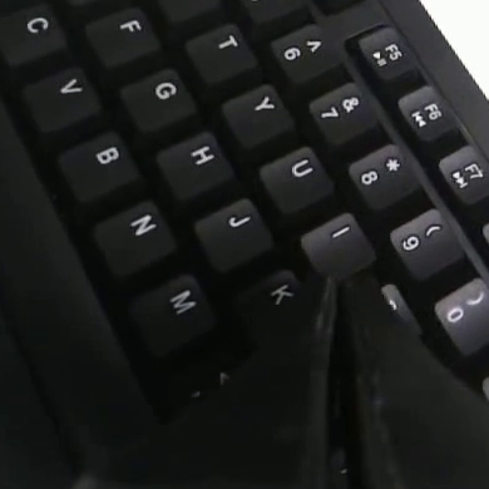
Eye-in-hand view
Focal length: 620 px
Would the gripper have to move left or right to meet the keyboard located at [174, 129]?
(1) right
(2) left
(2) left

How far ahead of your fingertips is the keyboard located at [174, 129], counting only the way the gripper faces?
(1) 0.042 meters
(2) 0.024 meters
(1) 0.042 meters

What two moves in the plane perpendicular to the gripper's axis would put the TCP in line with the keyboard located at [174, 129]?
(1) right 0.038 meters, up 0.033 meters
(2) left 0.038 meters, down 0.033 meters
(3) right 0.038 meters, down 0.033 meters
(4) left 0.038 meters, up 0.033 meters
(4) left 0.038 meters, up 0.033 meters

